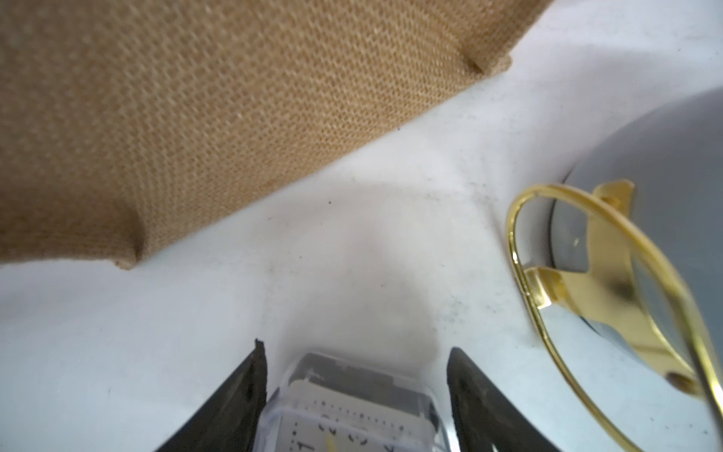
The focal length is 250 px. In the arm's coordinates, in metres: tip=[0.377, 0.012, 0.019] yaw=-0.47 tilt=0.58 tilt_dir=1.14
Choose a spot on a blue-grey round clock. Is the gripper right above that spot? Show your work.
Blue-grey round clock: at (645, 196)
Where the gripper would land: (358, 363)
Error right in the picture ≈ 0.076 m
Error up in the picture ≈ 0.052 m
Picture right, in the arm's axes = (cos(yaw), sin(yaw)) = (cos(-0.47), sin(-0.47)) = (0.892, -0.453)
Picture up, in the arm's axes = (-sin(yaw), cos(yaw)) = (0.453, 0.892)
Move = error right × picture right + error up × picture up = 0.076 × (0.892, -0.453) + 0.052 × (0.453, 0.892) = (0.091, 0.012) m
Target = tip + move = (0.377, 0.012) + (0.091, 0.012) = (0.468, 0.024) m
Length of the move = √(0.091² + 0.012²) = 0.092 m
Lined up (within 0.02 m)? 0.092 ≥ 0.02, so no
